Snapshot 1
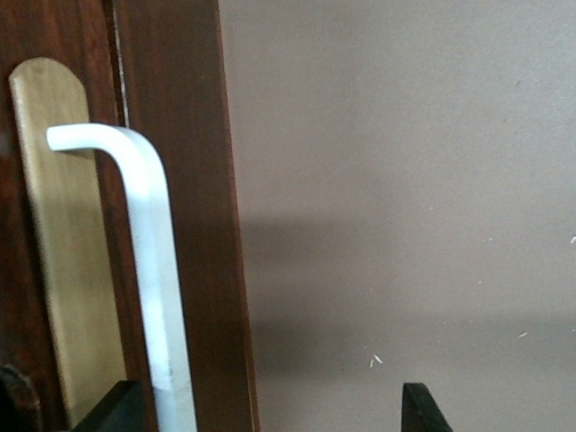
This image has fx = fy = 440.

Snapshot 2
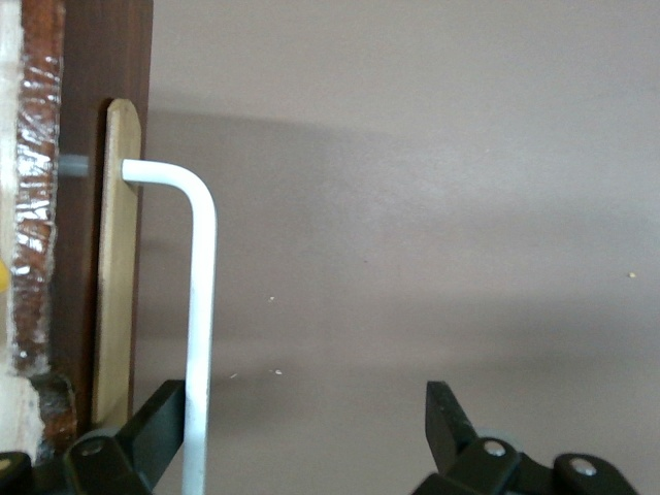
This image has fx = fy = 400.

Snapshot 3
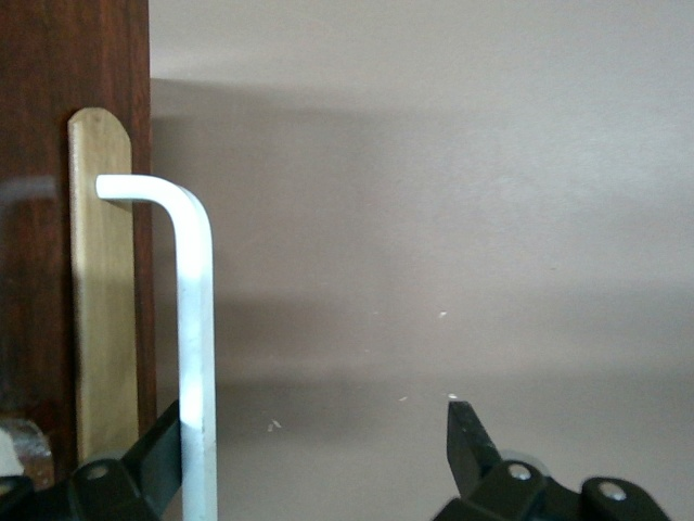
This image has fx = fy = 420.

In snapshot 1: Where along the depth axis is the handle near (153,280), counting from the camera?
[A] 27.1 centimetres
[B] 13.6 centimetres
[B]

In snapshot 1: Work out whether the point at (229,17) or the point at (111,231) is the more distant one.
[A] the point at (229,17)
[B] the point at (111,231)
[A]

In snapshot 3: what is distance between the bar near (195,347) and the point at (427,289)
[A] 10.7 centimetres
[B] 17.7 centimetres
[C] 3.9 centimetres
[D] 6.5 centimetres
[B]

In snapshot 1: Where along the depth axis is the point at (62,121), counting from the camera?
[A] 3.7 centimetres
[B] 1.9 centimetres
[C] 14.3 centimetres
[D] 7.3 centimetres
[C]

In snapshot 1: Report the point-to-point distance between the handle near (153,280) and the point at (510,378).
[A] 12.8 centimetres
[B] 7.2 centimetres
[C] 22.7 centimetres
[C]

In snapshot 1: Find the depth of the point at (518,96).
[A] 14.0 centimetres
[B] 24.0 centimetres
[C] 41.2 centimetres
[B]

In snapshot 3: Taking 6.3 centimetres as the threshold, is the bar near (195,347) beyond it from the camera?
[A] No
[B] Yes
[B]

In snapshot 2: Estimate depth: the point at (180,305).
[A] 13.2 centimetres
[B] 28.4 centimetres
[B]

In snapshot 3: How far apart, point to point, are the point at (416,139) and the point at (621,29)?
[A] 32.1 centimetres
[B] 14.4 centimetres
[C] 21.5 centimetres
[B]

